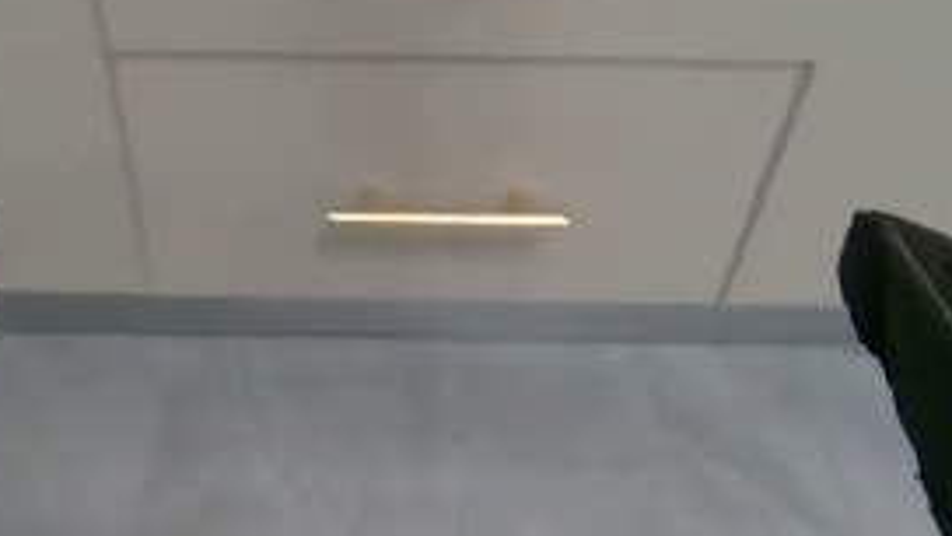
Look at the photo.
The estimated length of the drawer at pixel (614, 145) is 0.407 m.
